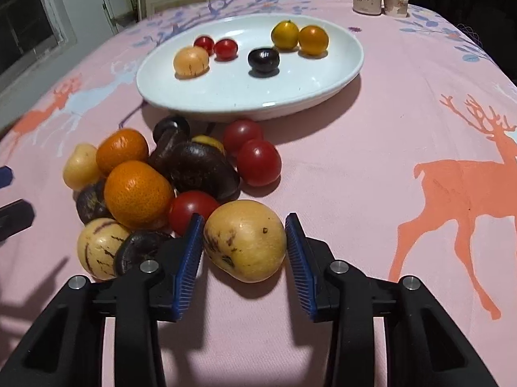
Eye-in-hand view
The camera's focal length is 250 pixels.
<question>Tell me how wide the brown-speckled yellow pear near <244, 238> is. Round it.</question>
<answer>4 cm</answer>
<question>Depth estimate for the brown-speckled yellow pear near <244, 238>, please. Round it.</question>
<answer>11 cm</answer>
